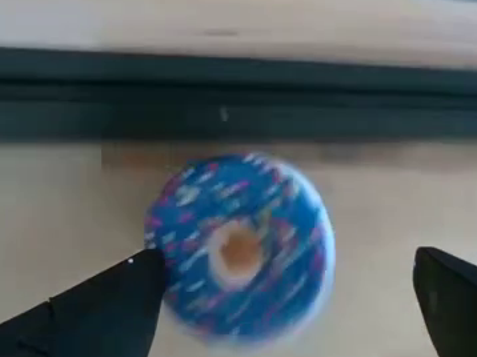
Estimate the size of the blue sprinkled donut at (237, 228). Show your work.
Actual span ~ 4.8 cm
Edge pixels: (212, 158), (273, 337)
Apparent span = sqrt((273 - 212)**2 + (337 - 158)**2) = 189 px
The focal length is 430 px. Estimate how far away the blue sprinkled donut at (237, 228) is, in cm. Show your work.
Distance from the camera = focal length * actual span / apparent span = 430 * 4.8 / 189 = 10.9 cm
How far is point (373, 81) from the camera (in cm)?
11.0
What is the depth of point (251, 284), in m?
0.11
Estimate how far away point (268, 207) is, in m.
0.11
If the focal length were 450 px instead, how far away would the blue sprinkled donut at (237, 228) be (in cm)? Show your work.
Distance from the camera = focal length * actual span / apparent span = 450 * 4.8 / 189 = 11.4 cm
